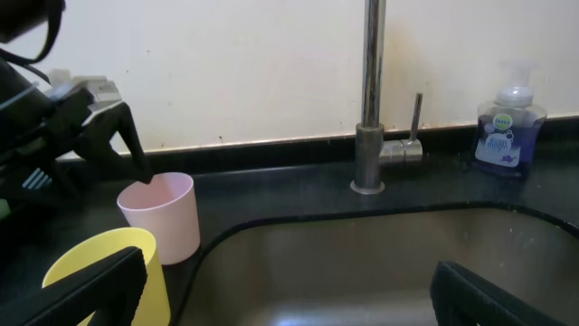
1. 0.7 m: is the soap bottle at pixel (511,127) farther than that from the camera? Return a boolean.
false
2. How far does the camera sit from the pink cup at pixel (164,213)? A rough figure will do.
0.29 m
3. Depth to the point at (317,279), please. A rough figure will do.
0.41 m
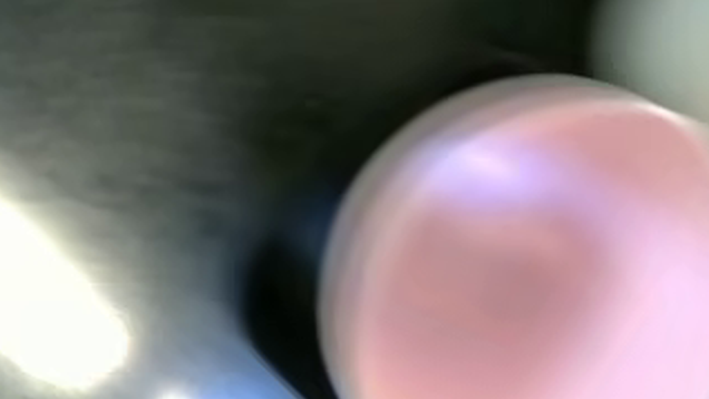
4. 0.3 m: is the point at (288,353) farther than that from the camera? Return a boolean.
false
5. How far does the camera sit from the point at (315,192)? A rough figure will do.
0.20 m
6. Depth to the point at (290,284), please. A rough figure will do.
0.20 m
